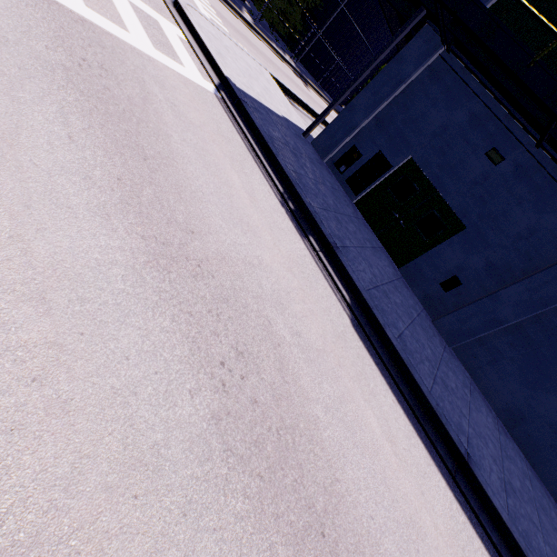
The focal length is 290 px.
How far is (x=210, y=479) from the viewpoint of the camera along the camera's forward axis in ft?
8.13

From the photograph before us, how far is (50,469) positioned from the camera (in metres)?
1.84

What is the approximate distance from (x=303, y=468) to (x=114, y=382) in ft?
7.18

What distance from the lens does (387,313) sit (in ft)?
23.2

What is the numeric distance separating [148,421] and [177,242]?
2106 mm

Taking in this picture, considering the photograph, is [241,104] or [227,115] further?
[241,104]

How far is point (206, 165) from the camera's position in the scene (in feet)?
17.3

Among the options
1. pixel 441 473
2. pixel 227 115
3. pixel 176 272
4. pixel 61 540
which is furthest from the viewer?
pixel 227 115

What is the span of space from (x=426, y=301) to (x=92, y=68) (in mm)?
10353

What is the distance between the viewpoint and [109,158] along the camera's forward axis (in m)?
3.63

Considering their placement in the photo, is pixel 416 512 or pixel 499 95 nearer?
pixel 416 512

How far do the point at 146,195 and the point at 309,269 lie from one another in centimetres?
334

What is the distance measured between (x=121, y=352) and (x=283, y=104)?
478 inches

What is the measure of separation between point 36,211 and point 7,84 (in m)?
1.78

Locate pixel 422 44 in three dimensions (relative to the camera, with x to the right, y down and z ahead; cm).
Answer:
(454, -737, 905)

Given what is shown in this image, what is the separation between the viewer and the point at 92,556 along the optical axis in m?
1.77

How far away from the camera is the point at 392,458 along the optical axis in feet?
14.7

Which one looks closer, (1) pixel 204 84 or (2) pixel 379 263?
(1) pixel 204 84

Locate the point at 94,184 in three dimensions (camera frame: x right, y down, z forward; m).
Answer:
(-2.09, -1.07, 3.25)

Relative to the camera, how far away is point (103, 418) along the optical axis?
2.17 meters

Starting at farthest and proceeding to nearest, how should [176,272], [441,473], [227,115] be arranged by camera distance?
[227,115]
[441,473]
[176,272]

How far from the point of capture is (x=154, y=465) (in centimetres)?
225

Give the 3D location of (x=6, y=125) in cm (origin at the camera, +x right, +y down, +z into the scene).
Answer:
(-273, -153, 287)
